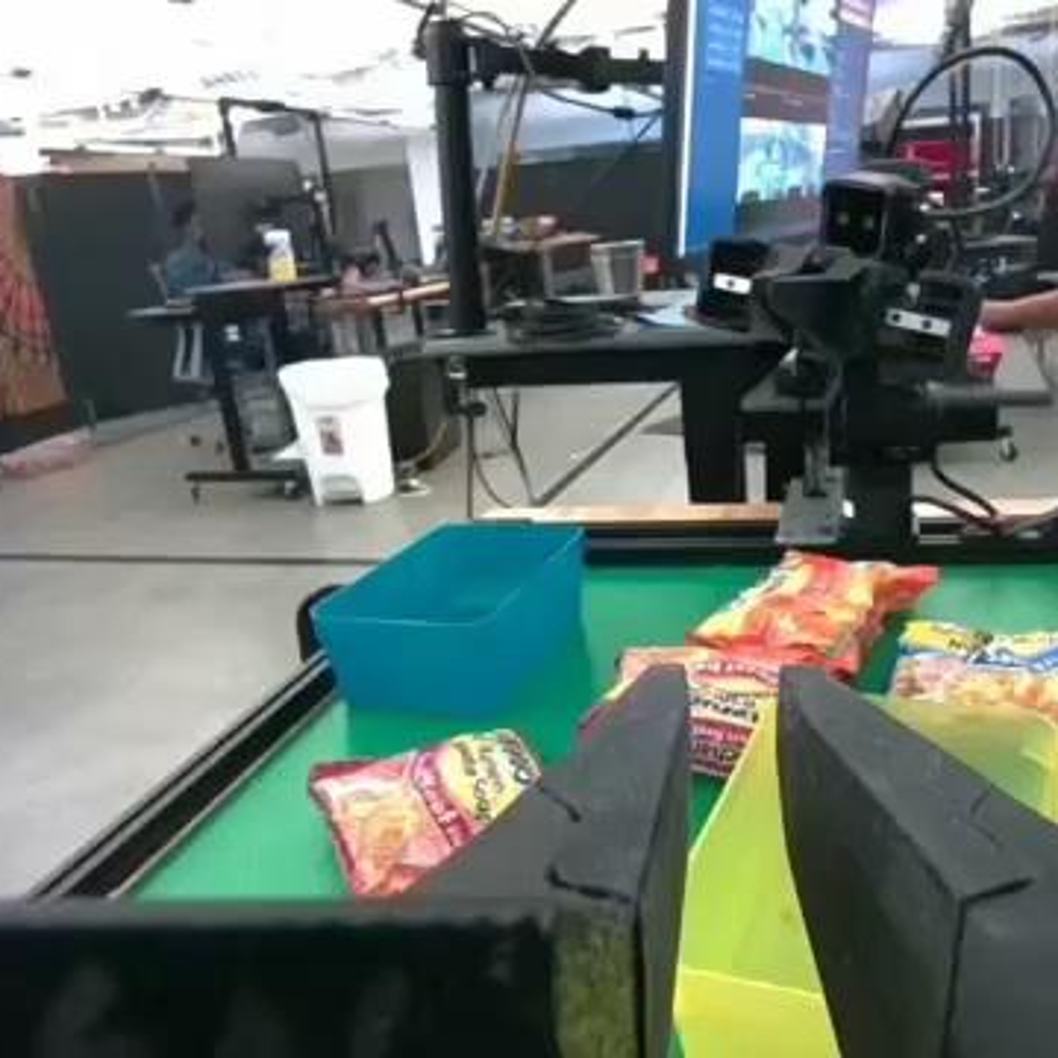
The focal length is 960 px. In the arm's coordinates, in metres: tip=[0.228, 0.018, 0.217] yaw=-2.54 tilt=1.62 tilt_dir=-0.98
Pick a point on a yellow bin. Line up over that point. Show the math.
Yellow bin: pixel (750, 1009)
Going straight down, the gripper lands: below the picture
Offset right in the picture ≈ 0.009 m
Offset up in the picture ≈ 0.132 m
Picture right, in the arm's axes = (cos(yaw), sin(yaw)) = (cos(-2.54), sin(-2.54)) = (-0.824, -0.566)
Picture up, in the arm's axes = (-sin(yaw), cos(yaw)) = (0.566, -0.824)
Move = offset right × picture right + offset up × picture up = 0.009 × (-0.824, -0.566) + 0.132 × (0.566, -0.824) = (0.067, -0.114) m
Target = tip + move = (0.228, 0.018) + (0.067, -0.114) = (0.295, -0.096) m
Distance to move = √(0.067² + (-0.114)²) = 0.132 m
Lined up already (within 0.02 m)? 0.132 ≥ 0.02, so no
